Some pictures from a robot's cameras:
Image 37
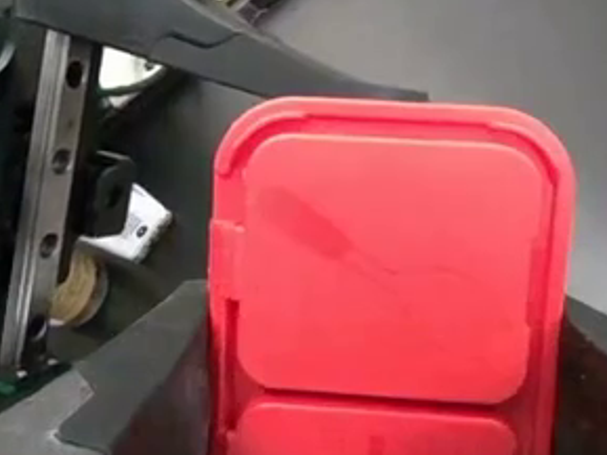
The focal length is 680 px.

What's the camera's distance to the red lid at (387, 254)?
3.9 inches
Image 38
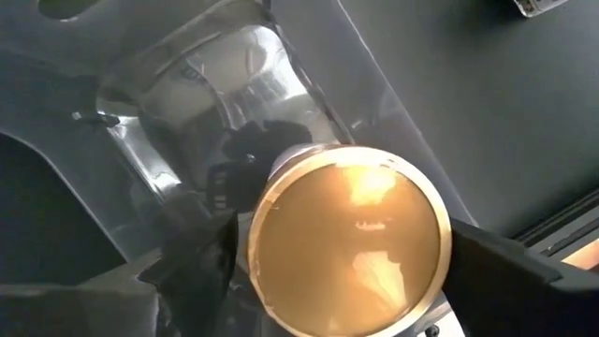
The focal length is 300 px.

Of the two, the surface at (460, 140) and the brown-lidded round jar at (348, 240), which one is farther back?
The surface at (460, 140)
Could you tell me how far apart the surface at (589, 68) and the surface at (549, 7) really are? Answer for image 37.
2.1 inches
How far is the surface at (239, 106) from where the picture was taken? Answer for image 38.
7.9 inches
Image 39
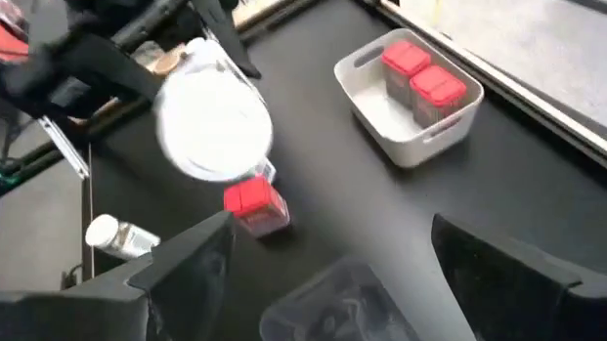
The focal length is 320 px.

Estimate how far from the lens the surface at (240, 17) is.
32.5 inches
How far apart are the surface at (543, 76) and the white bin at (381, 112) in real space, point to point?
63.0 inches
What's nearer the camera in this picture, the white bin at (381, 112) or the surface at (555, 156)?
The surface at (555, 156)
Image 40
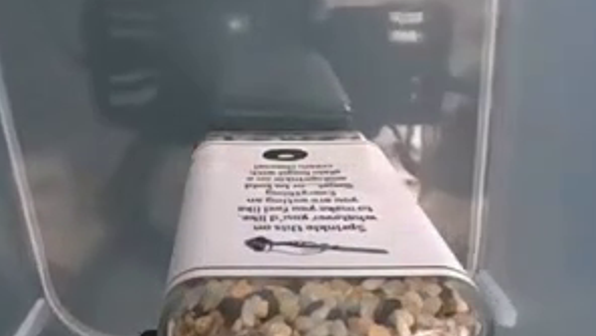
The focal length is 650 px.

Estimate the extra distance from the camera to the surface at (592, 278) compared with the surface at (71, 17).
1.4 inches
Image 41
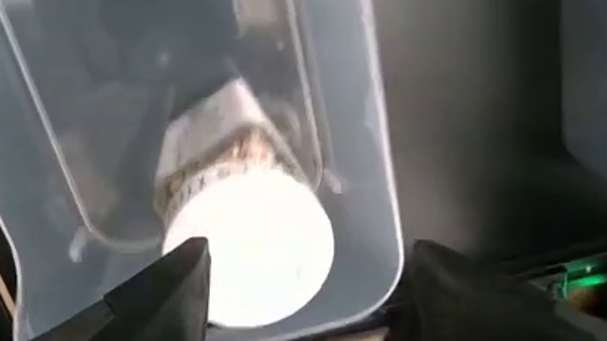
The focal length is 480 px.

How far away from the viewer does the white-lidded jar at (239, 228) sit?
5.6 inches
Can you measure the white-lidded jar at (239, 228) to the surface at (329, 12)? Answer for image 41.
5.0 inches
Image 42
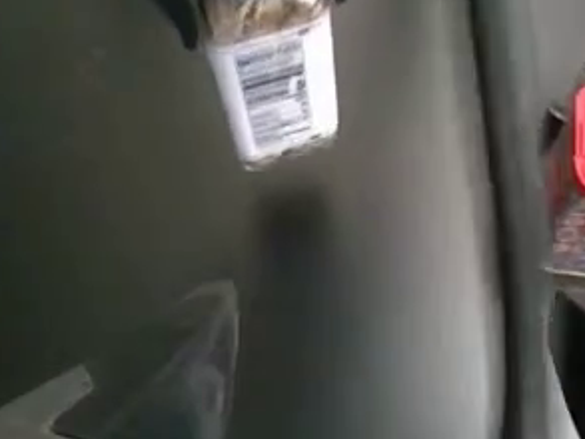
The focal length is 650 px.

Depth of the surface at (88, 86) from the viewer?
14.7 inches
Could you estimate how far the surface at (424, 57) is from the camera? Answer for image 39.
18.4 inches
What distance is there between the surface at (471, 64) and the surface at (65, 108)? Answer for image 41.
7.9 inches
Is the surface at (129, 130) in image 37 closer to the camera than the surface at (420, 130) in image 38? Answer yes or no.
No
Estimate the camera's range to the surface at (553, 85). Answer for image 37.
16.2 inches
